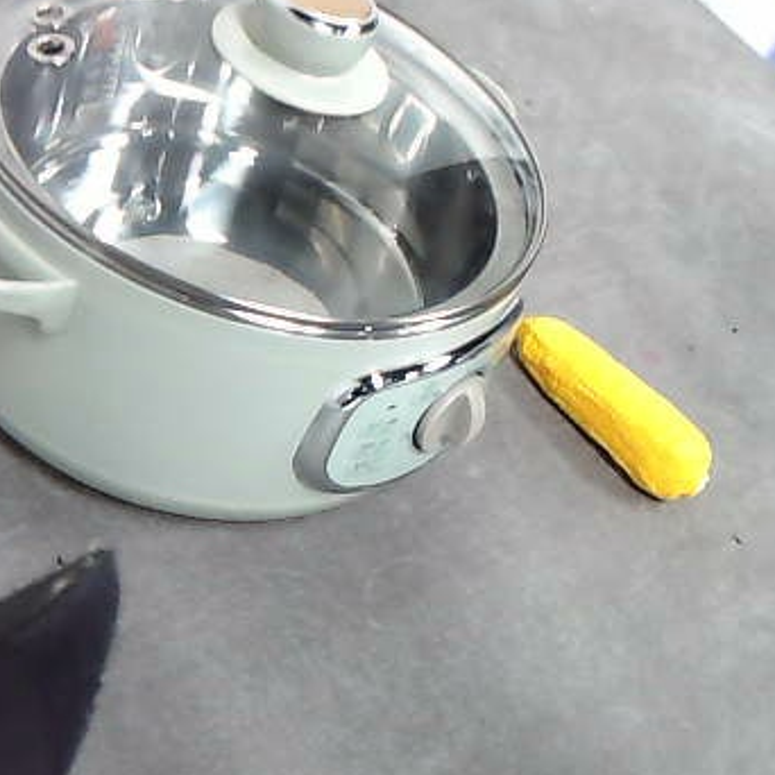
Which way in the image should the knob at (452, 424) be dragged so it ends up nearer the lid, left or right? Left.
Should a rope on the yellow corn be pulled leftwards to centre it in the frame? Yes.
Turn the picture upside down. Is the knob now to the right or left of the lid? Left.
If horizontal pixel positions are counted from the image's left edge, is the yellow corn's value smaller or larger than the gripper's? Larger.
